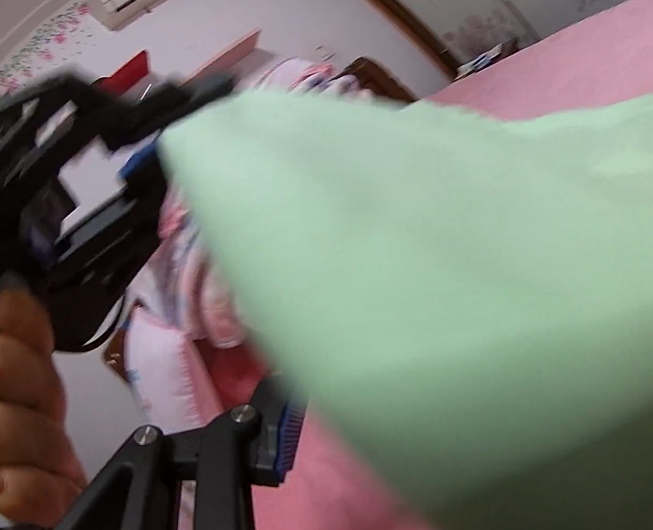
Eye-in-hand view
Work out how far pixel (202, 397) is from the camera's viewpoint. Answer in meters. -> Roughly 0.53 m
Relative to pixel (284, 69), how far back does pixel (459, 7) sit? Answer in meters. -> Roughly 0.69 m
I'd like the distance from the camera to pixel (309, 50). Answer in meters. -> Roughly 1.46 m
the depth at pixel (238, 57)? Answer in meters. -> Roughly 1.29 m
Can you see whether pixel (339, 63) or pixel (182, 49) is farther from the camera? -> Pixel (339, 63)
